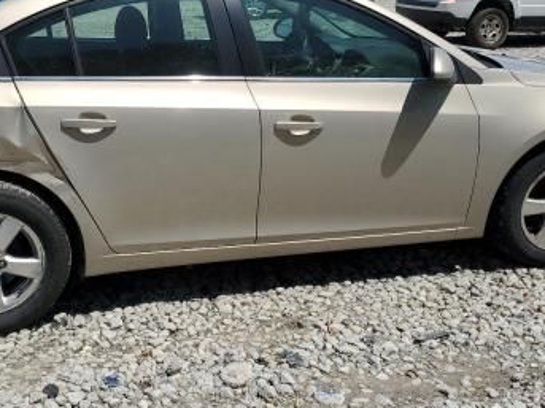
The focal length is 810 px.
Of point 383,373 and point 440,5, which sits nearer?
point 383,373

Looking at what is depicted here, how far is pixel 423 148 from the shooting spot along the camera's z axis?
4110 mm

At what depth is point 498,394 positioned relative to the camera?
11.2 feet

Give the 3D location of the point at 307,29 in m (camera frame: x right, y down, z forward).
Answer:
(0.17, -0.86, 3.97)

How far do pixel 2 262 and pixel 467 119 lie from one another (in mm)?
2379

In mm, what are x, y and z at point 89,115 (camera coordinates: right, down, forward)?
(-807, -393, 3497)

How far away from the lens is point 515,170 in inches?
173

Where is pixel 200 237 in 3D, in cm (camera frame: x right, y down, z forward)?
(-34, 16, 386)

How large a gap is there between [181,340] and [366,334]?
0.87 meters

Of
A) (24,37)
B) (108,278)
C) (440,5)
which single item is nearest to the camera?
(24,37)

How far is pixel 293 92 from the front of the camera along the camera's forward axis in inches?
152

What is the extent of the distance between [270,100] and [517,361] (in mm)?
1599

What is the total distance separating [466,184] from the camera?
4.27m

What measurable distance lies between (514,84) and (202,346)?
2119 millimetres

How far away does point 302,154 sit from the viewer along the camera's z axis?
3881 millimetres

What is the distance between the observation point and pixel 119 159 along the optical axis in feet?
11.7

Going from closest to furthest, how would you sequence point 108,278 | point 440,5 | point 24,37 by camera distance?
point 24,37 → point 108,278 → point 440,5

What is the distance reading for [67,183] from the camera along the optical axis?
3552mm

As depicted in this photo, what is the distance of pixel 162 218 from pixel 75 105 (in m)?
0.67

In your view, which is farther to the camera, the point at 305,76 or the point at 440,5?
the point at 440,5

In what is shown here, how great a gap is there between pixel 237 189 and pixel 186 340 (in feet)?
2.45

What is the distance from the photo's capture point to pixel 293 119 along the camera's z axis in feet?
12.5

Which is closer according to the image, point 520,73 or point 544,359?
point 544,359
